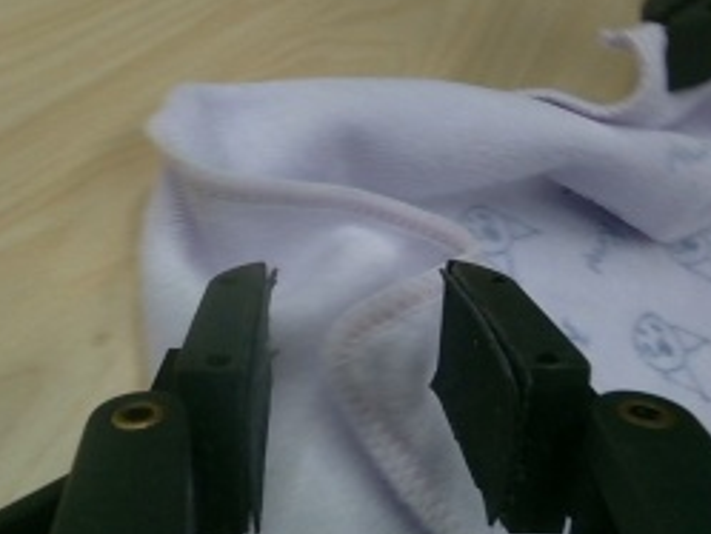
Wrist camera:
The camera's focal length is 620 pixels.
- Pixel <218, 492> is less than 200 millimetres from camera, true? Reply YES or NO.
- YES
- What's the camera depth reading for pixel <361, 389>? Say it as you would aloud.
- one hundred fifteen millimetres
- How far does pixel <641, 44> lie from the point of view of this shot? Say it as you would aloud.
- one hundred ninety-seven millimetres
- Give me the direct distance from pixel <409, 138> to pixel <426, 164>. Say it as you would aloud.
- nine millimetres
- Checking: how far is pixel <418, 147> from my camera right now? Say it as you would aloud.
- one hundred seventy-one millimetres
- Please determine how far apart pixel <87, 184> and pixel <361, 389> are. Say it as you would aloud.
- ninety-three millimetres
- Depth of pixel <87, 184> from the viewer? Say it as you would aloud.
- one hundred fifty-six millimetres
